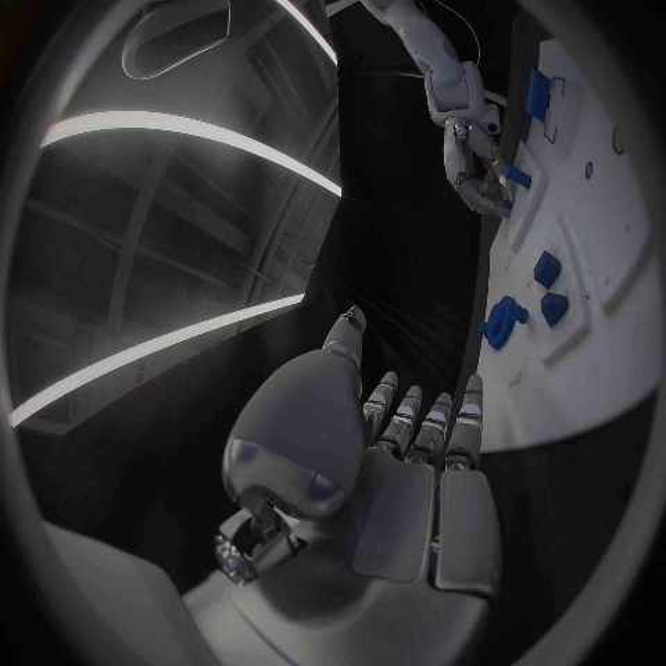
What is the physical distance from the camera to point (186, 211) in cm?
149.1

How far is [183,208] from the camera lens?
145.6 cm

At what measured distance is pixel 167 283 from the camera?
1.626 metres
